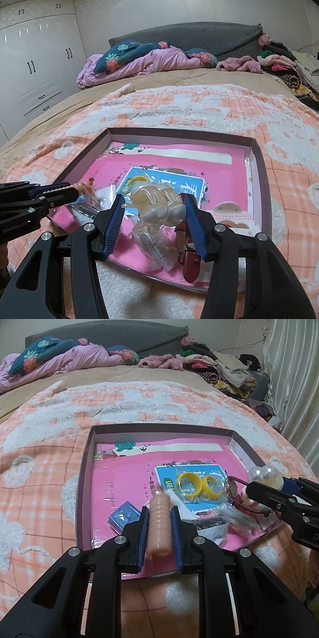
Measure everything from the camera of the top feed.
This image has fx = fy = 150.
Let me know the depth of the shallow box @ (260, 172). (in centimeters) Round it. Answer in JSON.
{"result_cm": 18}
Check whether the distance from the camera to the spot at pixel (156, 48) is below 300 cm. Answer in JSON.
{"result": true}
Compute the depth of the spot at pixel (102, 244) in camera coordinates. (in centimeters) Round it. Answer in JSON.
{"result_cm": 6}
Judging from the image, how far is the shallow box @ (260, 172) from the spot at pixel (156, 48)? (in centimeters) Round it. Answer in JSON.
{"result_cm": 170}
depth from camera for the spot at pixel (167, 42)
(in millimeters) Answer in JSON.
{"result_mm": 1388}
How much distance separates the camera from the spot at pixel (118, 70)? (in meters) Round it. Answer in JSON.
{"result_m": 1.27}
